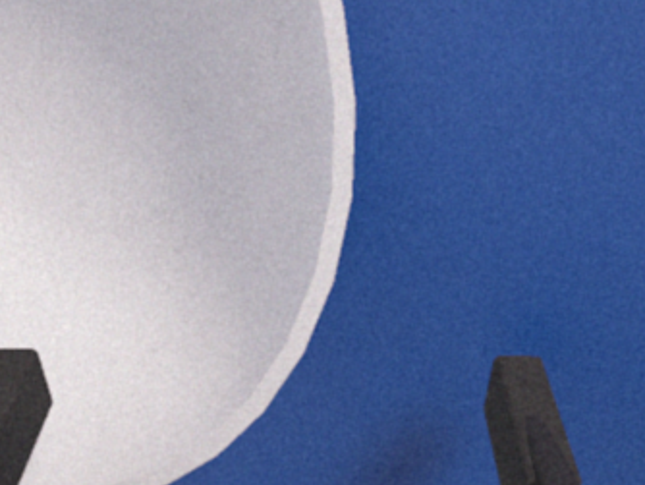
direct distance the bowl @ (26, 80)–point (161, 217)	0.047 meters
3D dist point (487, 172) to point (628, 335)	0.040 meters
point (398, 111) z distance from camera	0.136 meters
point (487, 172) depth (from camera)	0.134 meters
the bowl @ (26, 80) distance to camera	0.162 meters
